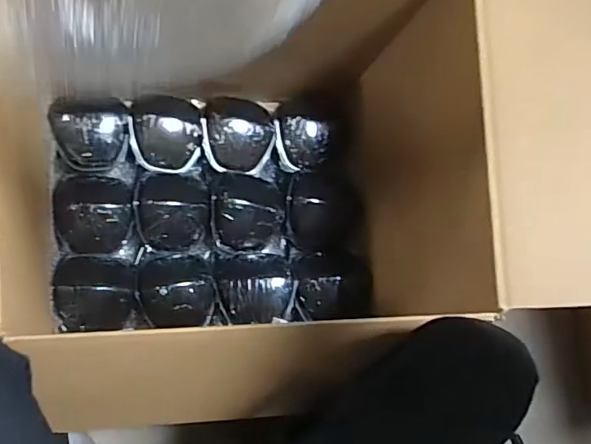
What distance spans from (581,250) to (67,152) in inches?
26.95

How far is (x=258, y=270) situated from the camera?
2.632 feet

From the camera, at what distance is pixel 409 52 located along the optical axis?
0.763m

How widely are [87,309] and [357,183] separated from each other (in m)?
0.477

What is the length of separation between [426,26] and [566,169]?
0.907 feet

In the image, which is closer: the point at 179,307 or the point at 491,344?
the point at 491,344

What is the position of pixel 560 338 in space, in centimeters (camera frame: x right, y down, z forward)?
(48.4, 22.8, 103.5)

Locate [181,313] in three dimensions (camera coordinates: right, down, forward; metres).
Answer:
(-0.181, 0.144, 0.775)

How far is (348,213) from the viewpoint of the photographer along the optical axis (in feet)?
2.965

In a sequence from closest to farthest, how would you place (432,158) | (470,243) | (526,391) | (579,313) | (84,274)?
(526,391), (470,243), (432,158), (84,274), (579,313)

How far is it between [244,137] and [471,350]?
1.668 feet

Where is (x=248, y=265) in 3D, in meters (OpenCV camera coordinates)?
(-0.077, 0.071, 0.799)

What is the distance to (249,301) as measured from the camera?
0.775m

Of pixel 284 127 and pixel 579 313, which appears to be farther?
pixel 579 313

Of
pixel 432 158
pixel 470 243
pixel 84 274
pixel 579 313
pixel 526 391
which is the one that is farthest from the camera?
pixel 579 313

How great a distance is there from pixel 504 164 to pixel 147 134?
1.646ft

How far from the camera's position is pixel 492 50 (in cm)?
64.6

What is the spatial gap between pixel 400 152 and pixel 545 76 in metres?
0.225

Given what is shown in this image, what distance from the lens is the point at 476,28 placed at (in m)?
0.669

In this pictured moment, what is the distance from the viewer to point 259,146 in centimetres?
87.9

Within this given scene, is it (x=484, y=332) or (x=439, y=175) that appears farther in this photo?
(x=439, y=175)

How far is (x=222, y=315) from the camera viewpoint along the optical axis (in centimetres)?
78.9

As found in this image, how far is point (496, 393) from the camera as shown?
0.470 metres
